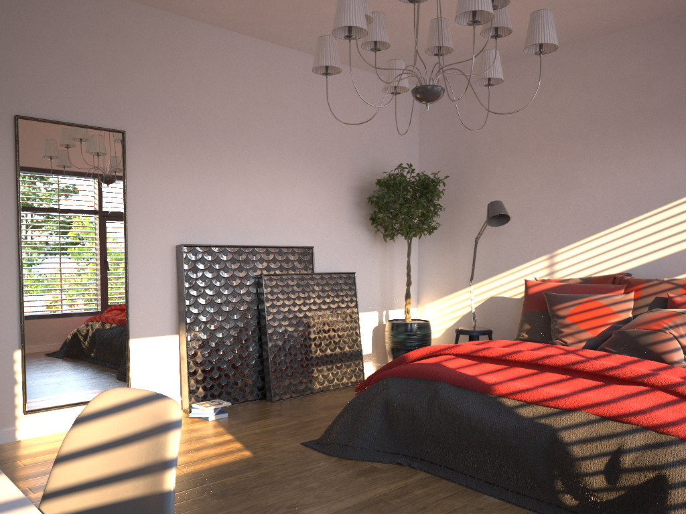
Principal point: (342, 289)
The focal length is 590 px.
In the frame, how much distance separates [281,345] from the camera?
4790 mm

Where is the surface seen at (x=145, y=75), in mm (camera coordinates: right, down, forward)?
(-1390, -1511, 4179)

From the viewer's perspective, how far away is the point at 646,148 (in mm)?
4523

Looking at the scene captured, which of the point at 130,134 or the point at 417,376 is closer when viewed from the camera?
the point at 417,376

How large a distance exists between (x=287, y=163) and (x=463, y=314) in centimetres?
226

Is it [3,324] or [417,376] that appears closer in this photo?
[417,376]

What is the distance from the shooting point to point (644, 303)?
4.17 metres

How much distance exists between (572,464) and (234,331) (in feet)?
9.13

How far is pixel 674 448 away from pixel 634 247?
2649mm

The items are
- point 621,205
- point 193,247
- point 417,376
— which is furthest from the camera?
point 621,205

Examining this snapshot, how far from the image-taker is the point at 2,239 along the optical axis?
3.62 metres

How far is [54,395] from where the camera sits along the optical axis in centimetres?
384

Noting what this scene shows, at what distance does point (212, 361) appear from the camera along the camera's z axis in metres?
4.48

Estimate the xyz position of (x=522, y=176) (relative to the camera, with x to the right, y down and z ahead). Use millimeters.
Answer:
(1604, -1014, 5308)

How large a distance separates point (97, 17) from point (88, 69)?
0.36 metres

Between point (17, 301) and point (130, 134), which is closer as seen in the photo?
point (17, 301)

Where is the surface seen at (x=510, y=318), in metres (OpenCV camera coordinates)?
(1.54, 0.26, 5.45)

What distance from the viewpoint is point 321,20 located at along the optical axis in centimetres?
442

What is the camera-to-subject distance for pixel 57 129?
379 centimetres

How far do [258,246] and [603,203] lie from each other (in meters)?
2.80

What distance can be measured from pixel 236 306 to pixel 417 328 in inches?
67.8

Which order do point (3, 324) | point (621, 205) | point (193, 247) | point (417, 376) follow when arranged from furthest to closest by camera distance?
point (621, 205) > point (193, 247) > point (3, 324) > point (417, 376)

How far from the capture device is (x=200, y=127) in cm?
448
